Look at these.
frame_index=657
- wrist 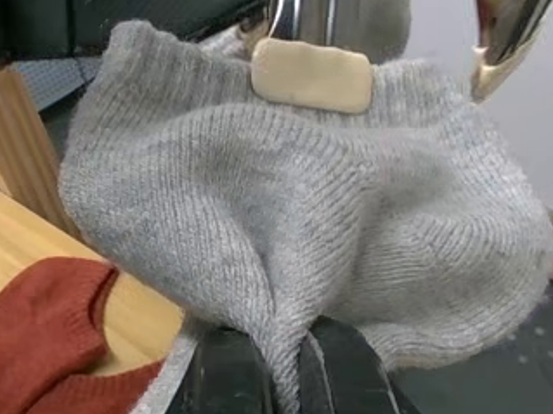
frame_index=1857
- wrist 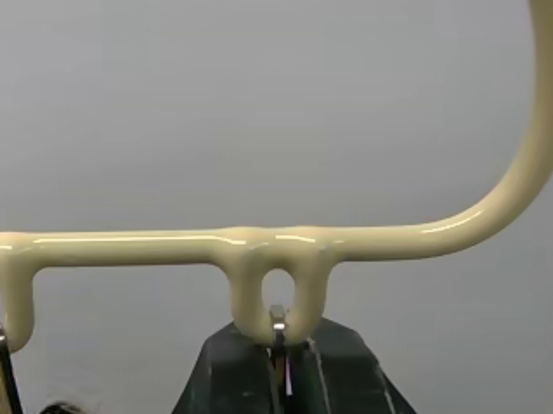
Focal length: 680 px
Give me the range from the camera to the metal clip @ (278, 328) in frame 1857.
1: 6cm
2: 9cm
2
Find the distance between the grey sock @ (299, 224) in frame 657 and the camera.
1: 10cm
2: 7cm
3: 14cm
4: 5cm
1
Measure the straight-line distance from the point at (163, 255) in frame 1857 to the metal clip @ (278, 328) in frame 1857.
2cm.
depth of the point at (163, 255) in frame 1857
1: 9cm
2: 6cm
1
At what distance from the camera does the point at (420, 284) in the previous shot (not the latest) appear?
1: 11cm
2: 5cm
1
